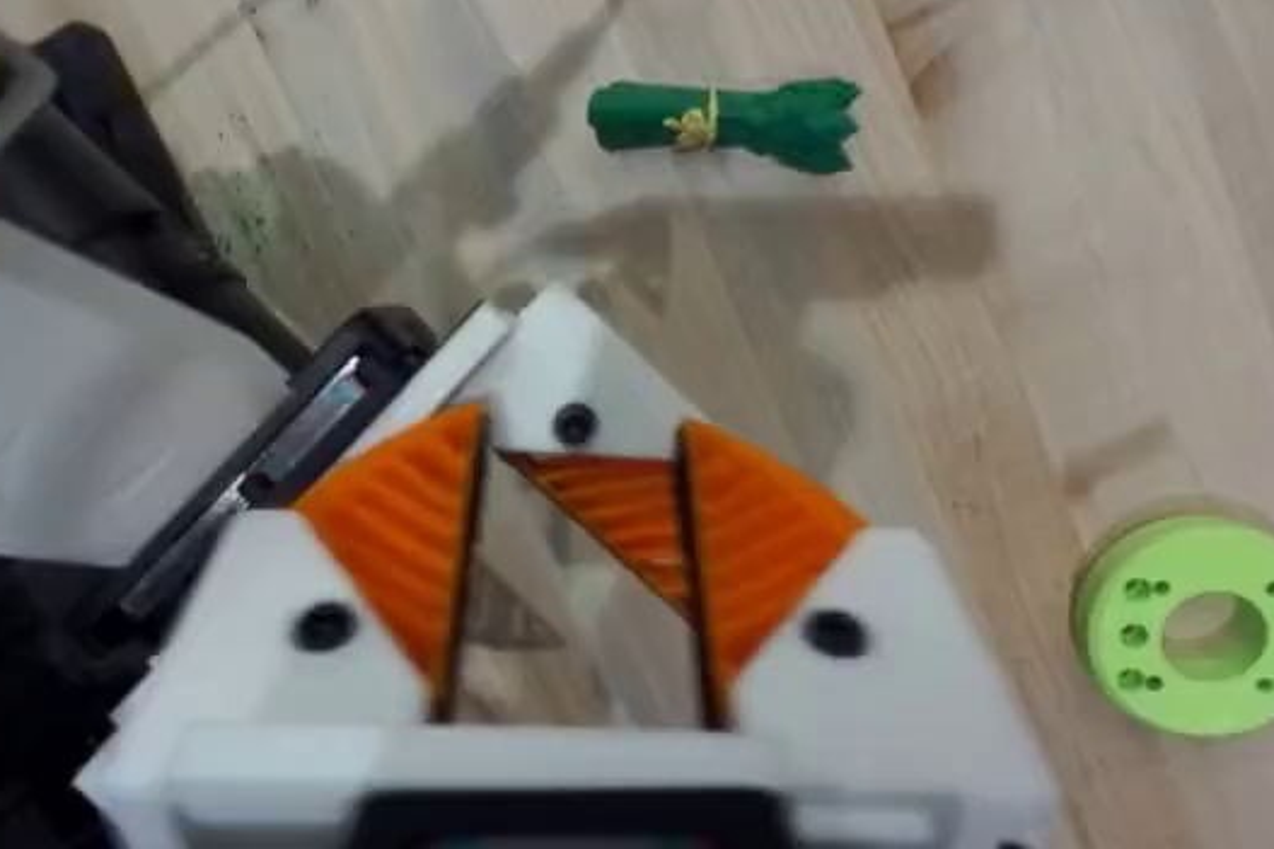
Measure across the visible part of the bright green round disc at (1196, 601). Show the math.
True span ≈ 8.8 cm
Edges: (1196, 516), (1196, 734)
Span in pixels = 734 - 516 = 218 px
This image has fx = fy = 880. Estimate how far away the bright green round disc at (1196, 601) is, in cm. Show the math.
Depth = focal length * true span / span in pixels = 880 * 8.8 / 218 = 35.5 cm
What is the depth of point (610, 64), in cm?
35.3
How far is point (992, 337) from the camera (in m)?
0.352
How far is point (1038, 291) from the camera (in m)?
0.346
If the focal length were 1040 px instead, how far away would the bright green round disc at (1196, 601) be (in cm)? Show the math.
Depth = focal length * true span / span in pixels = 1040 * 8.8 / 218 = 42.0 cm
